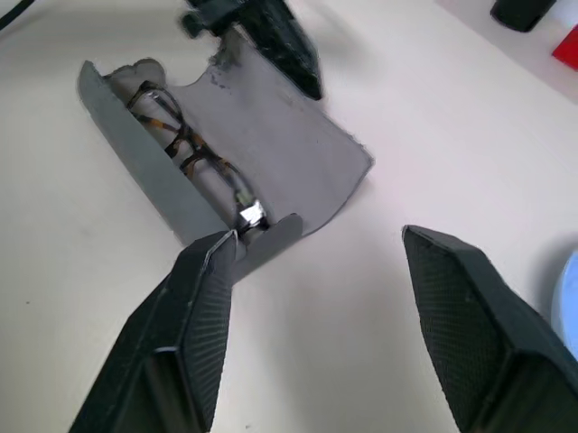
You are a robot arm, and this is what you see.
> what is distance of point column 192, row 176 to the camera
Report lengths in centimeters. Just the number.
21.2
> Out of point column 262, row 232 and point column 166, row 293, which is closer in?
point column 166, row 293
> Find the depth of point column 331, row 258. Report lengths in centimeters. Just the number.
20.9
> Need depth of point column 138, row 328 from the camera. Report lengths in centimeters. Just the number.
6.2
